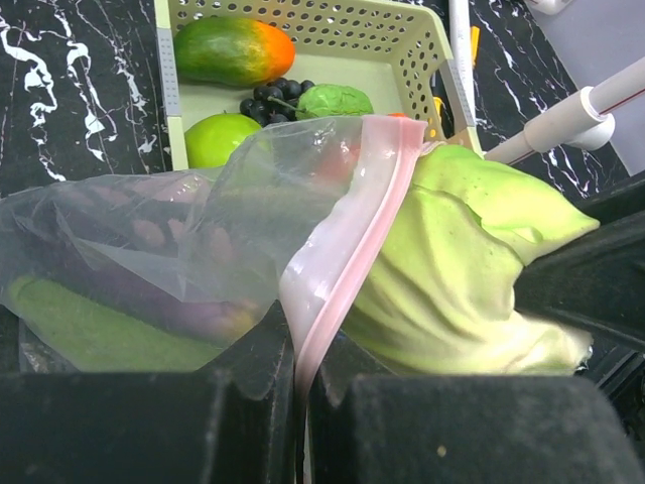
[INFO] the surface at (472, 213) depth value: 128 mm
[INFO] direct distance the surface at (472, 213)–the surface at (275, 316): 64 mm
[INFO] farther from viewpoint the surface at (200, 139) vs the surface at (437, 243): the surface at (200, 139)
